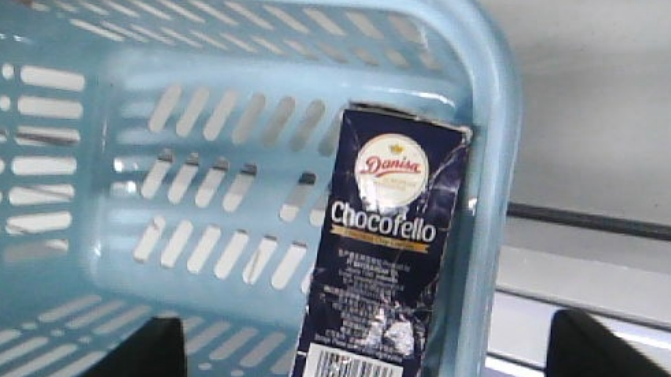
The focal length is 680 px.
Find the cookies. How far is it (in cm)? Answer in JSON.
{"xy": [383, 286], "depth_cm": 20.7}
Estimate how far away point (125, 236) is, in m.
0.404
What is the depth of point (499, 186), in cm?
19.8
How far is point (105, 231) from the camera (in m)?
0.406
